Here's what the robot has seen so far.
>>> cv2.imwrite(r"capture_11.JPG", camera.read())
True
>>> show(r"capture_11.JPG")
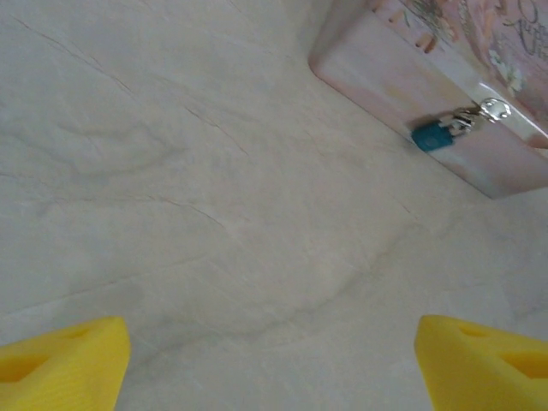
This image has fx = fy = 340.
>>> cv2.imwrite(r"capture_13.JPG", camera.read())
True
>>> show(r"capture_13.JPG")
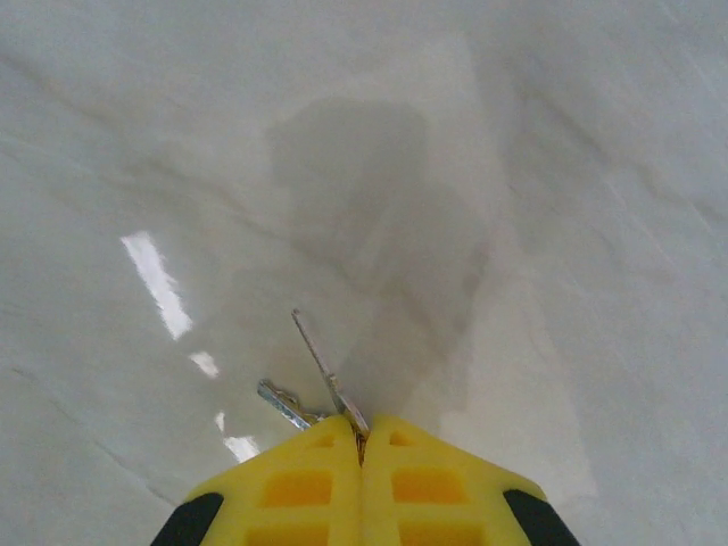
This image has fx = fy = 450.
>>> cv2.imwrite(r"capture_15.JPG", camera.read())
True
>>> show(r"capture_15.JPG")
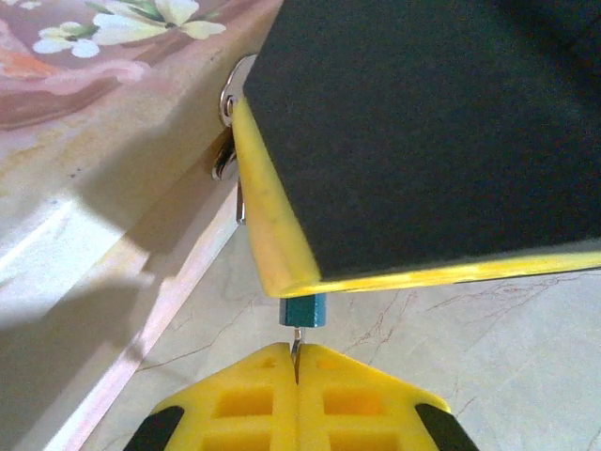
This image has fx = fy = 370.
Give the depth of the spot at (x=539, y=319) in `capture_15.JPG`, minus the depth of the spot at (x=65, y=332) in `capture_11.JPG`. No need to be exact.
7 cm
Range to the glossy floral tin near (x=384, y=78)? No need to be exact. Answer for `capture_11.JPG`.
25 cm
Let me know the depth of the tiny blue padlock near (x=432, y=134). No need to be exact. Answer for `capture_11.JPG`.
28 cm
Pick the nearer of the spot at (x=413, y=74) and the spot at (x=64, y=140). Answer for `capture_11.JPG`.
The spot at (x=64, y=140)
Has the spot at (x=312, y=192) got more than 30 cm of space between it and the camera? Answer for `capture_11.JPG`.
No
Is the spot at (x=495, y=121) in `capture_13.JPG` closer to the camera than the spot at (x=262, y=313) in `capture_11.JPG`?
Yes
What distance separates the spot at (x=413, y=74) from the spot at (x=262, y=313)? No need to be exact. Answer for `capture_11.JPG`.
20 cm
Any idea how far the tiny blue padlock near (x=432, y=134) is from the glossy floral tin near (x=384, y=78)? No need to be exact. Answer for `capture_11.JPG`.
7 cm
